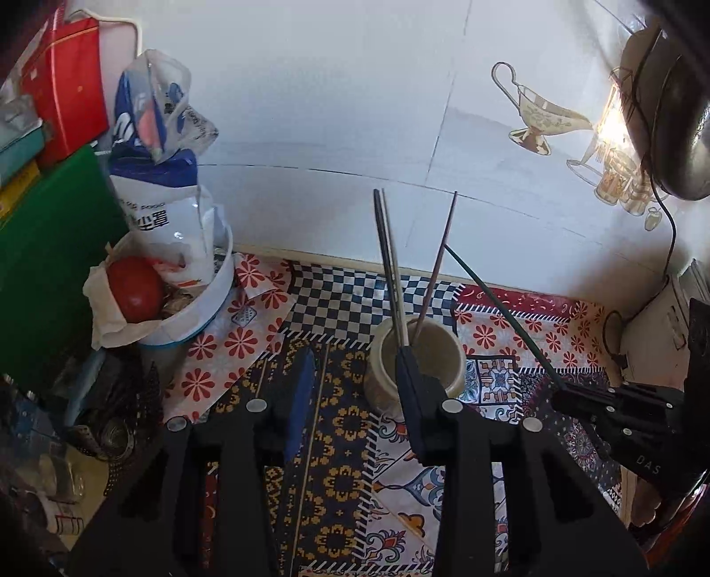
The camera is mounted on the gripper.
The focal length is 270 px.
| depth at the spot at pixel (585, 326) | 39.2 centimeters. |
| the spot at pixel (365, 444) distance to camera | 26.2 centimeters. |
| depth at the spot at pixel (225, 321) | 32.2 centimeters. |
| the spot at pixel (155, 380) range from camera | 22.6 centimeters. |
